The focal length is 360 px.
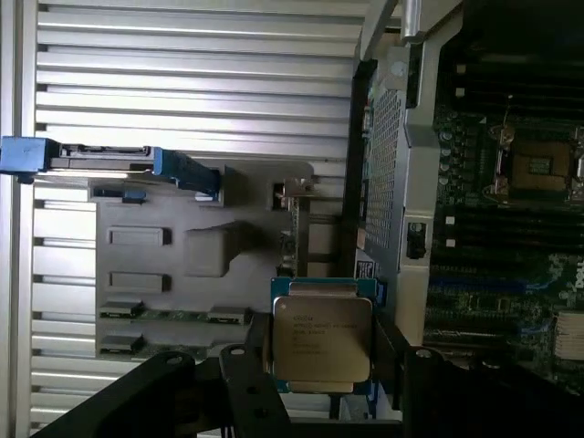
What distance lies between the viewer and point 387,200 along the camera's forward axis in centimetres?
23.3

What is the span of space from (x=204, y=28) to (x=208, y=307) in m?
0.281

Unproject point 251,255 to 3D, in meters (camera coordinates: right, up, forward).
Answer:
(-0.040, -0.033, 0.359)

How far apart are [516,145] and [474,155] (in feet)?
0.140

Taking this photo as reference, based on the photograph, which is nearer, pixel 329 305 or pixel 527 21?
pixel 329 305

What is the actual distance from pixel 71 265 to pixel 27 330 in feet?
0.282

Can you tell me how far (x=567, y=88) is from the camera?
33.1 cm

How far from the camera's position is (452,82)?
0.329 m

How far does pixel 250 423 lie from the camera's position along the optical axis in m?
0.070

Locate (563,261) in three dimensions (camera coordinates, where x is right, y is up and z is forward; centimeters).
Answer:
(26.1, -3.7, 34.0)

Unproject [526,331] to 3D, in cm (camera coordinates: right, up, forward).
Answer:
(22.7, -10.5, 34.3)

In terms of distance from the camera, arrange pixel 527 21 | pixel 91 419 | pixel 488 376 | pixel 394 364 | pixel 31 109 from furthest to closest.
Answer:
pixel 31 109
pixel 527 21
pixel 394 364
pixel 488 376
pixel 91 419

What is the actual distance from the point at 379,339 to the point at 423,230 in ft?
0.267

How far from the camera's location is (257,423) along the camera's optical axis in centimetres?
7.0

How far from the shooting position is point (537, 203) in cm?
33.7

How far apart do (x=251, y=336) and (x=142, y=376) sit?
0.040 m

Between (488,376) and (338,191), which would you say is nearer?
(488,376)

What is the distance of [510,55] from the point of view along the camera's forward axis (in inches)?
12.73

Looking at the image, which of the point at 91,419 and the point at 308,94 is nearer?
the point at 91,419

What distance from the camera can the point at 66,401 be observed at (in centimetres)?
38.0

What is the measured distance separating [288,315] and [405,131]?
0.124 metres

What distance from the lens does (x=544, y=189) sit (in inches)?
13.24

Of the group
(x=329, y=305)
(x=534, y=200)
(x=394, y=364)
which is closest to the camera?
(x=394, y=364)
